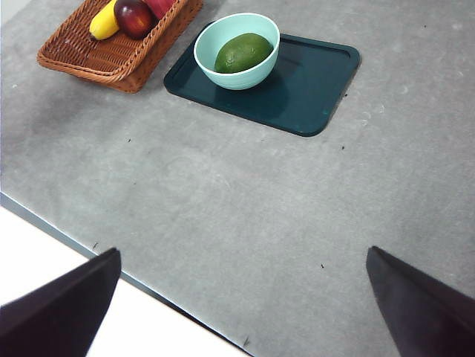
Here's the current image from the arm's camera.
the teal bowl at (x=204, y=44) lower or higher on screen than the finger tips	higher
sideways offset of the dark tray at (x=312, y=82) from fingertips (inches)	4 right
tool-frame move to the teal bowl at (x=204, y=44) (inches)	2 left, 3 up, 16 forward
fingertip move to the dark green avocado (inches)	0 left, 3 up, 15 forward
